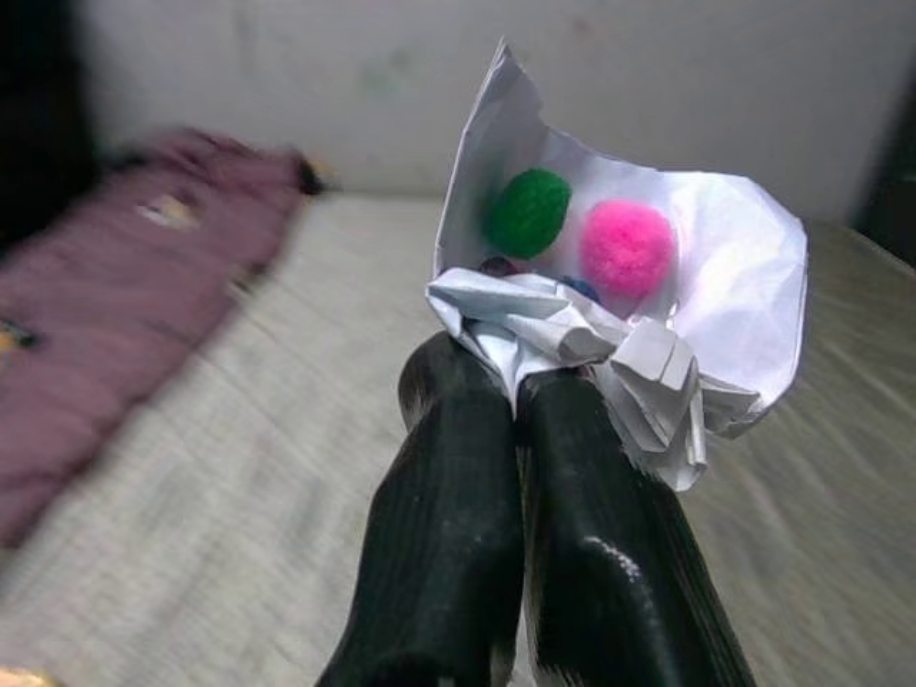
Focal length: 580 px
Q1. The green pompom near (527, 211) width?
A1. 0.016 m

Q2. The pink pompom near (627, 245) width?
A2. 0.022 m

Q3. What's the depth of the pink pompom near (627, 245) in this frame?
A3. 0.131 m

